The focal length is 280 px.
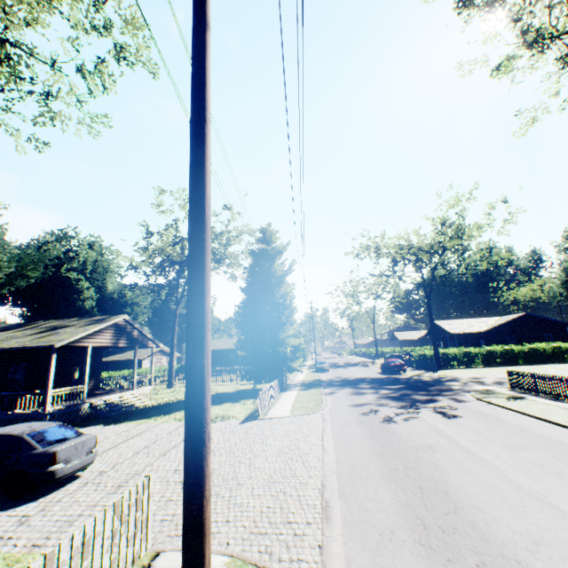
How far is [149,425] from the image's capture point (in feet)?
49.1

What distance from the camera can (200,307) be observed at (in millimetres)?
2545

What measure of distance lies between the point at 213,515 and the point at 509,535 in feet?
18.6

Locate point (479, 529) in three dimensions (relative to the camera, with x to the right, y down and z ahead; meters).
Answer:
(3.60, 4.52, 5.23)

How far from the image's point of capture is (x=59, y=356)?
2164 centimetres

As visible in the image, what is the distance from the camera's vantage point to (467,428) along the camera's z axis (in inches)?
444

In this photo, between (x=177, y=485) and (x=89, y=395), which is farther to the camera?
(x=89, y=395)

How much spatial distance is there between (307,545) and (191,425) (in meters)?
4.62

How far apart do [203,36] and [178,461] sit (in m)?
11.2

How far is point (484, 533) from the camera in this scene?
16.8 feet

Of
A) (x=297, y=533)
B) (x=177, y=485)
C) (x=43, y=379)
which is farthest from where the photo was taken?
(x=43, y=379)

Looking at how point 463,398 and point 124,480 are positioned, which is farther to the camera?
point 463,398

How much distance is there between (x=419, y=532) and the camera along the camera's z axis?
526 centimetres

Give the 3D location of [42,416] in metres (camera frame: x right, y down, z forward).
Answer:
(-12.93, 7.09, 15.18)

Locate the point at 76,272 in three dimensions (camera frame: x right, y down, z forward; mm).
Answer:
(-33429, -1933, 45812)

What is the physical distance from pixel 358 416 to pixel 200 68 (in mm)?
14901

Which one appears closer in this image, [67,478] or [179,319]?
[67,478]

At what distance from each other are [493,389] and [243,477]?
18.8 m

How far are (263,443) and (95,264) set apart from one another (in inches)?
2001

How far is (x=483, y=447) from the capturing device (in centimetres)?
917

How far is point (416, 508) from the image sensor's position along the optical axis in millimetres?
6023

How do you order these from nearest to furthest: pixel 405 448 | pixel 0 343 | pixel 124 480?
pixel 124 480
pixel 405 448
pixel 0 343

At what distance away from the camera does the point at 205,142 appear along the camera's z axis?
297cm
